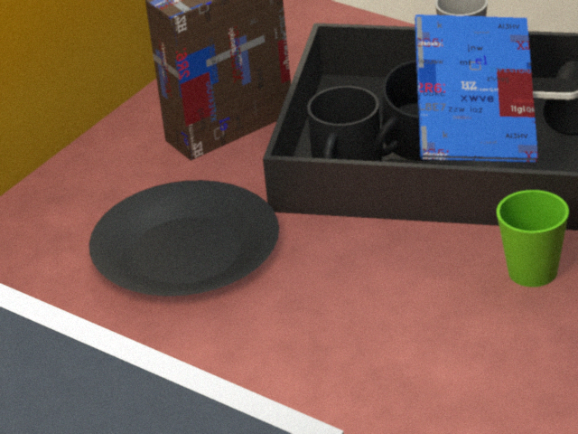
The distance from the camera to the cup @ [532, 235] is 2.00 m.
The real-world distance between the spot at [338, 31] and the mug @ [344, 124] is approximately 0.23 m.
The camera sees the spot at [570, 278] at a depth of 2.06 m.
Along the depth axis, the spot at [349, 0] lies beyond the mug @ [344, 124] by 1.74 m.
